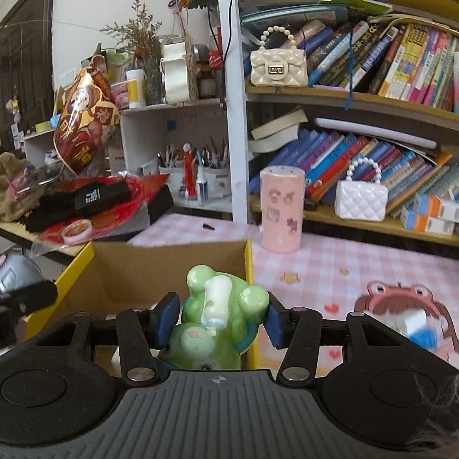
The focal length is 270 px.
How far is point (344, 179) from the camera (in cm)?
57.0
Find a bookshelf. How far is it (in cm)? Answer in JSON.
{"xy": [324, 214], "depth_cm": 59.2}
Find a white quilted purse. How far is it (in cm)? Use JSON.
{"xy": [357, 200], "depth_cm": 53.5}
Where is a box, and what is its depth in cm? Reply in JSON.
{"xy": [425, 204], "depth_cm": 46.7}
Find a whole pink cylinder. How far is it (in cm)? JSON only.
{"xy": [282, 184], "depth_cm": 46.8}
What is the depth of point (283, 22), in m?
0.440
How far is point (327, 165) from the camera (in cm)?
59.3
